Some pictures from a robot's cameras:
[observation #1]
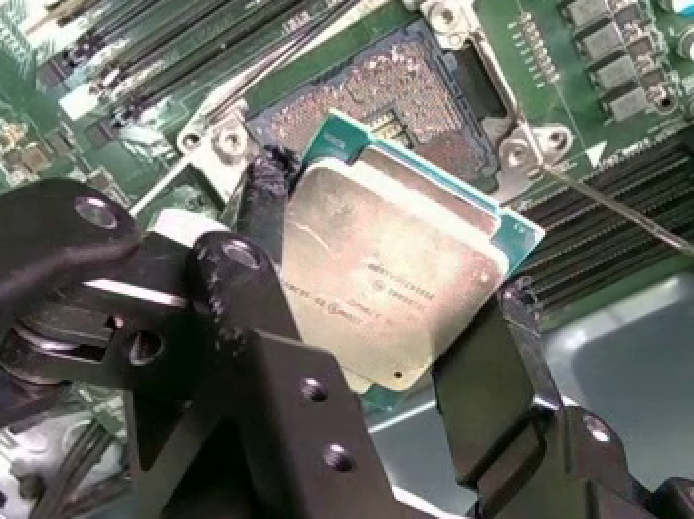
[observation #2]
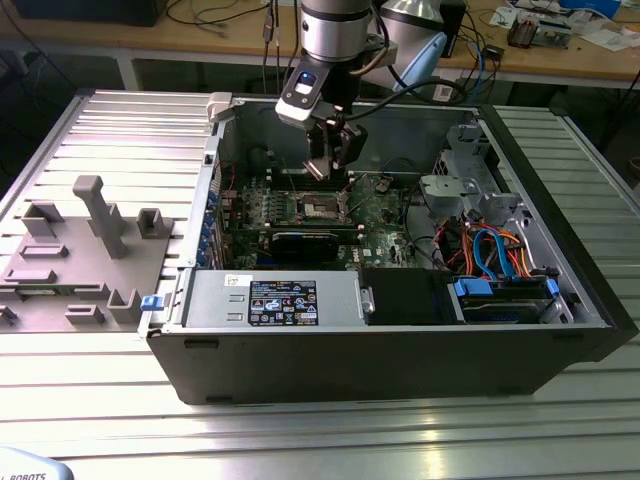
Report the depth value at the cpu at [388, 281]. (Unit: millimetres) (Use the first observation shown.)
147 millimetres
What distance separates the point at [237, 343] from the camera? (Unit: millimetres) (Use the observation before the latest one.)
94 millimetres
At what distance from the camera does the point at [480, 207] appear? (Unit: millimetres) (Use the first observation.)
146 millimetres
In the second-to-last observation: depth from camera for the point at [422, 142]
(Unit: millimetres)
237 millimetres
